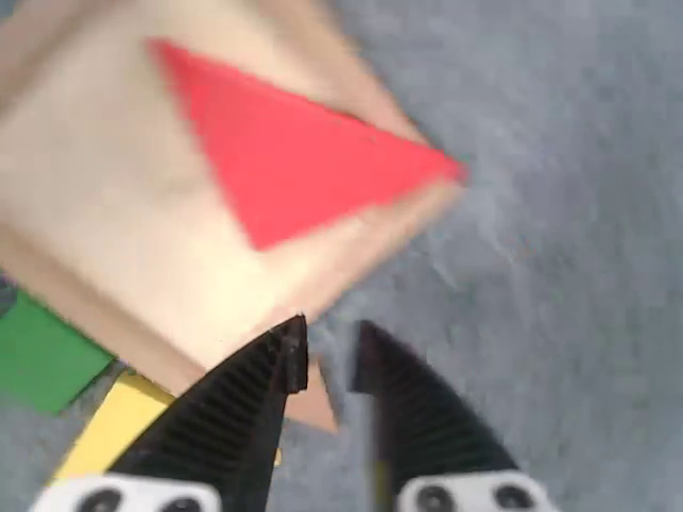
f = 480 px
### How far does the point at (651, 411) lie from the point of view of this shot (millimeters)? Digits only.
200

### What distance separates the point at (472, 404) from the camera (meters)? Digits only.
0.193

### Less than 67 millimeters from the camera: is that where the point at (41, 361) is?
No.

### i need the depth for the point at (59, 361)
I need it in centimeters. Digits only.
16.2

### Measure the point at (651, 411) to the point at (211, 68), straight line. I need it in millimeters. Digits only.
211

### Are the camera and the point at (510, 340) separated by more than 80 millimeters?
Yes.

